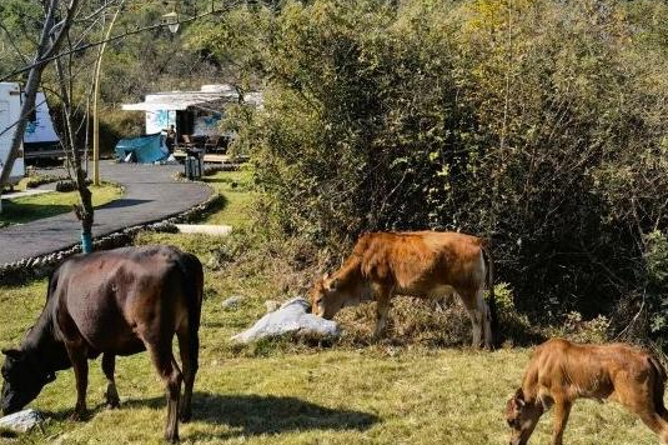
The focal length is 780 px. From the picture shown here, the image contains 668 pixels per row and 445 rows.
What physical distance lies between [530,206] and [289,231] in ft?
14.0

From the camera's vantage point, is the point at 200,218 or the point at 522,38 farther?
the point at 200,218

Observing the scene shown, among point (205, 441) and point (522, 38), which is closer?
point (205, 441)

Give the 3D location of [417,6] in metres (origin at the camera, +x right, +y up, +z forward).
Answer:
(1.33, 3.42, 12.35)

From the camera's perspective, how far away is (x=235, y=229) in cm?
1577

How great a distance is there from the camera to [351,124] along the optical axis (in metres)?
11.7

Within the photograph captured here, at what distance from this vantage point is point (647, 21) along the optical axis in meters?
16.8

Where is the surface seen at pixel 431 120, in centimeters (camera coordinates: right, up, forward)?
(142, 148, 1133)

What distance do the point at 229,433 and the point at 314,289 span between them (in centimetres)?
382

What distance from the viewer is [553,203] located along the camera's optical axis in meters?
11.2

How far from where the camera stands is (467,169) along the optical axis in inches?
437

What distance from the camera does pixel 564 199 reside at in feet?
36.6

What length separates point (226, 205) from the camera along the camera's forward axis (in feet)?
68.9

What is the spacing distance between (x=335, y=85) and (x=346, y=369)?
15.9 ft

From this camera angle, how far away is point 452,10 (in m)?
13.3

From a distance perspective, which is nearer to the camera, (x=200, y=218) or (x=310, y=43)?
(x=310, y=43)

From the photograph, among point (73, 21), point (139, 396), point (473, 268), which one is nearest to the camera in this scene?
point (73, 21)

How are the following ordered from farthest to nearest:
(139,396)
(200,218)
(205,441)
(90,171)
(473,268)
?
(90,171)
(200,218)
(473,268)
(139,396)
(205,441)

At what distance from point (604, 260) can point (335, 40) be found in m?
5.16

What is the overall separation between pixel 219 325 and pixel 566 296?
16.5 feet

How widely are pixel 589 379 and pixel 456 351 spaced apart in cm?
373

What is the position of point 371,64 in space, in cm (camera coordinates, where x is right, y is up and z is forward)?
(55, 234, 1151)

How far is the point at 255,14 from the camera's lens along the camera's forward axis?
490 inches
